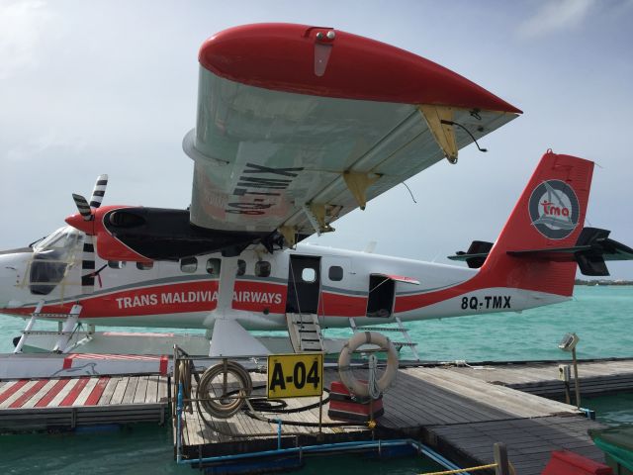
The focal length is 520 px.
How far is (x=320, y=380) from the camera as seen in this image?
626 cm

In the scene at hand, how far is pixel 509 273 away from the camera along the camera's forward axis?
13.2 meters

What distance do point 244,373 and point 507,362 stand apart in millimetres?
7542

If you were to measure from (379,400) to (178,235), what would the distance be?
4816mm

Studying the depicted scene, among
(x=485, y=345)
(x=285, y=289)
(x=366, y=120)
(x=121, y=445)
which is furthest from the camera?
(x=485, y=345)

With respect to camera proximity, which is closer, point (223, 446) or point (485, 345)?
point (223, 446)

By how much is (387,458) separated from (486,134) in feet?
14.1

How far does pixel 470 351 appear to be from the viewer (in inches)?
831

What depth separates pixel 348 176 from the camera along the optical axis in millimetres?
6426

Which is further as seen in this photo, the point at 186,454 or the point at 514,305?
the point at 514,305

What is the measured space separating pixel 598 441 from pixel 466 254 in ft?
34.0

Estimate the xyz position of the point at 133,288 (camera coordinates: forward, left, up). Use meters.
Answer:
(10.87, 3.81, -1.06)

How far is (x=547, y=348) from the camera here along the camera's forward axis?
22.5 m

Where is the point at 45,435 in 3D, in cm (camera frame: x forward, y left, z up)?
(734, 381, -278)

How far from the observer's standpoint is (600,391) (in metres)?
10.7

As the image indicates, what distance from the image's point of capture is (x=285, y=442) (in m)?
6.17

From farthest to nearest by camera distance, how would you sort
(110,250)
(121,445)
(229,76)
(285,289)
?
(285,289), (110,250), (121,445), (229,76)

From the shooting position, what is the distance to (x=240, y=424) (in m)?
6.67

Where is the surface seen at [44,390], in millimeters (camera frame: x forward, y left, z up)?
(8312, 4330, -2428)

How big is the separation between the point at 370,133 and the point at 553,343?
22880 mm

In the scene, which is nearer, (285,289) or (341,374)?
(341,374)

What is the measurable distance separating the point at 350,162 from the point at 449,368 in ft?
22.2

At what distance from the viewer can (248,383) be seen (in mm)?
6758
